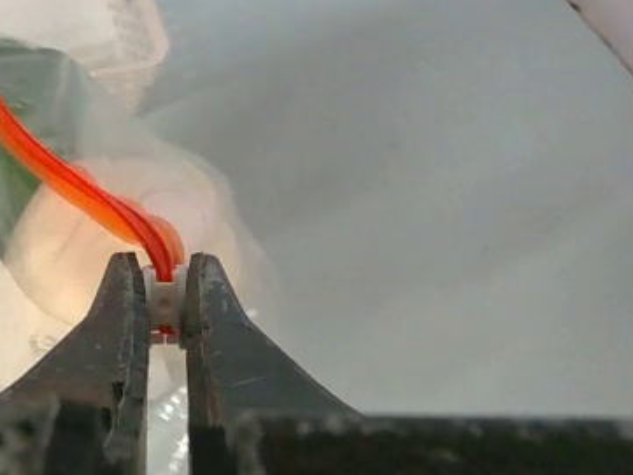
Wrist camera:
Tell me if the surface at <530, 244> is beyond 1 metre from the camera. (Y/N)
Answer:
N
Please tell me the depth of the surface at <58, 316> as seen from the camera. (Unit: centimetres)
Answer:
~18 centimetres
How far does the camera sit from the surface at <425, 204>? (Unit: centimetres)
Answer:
~60 centimetres
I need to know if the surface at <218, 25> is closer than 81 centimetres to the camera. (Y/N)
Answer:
Y
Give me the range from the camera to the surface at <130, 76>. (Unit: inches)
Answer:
~19 inches
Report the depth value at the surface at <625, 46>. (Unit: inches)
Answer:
~28 inches
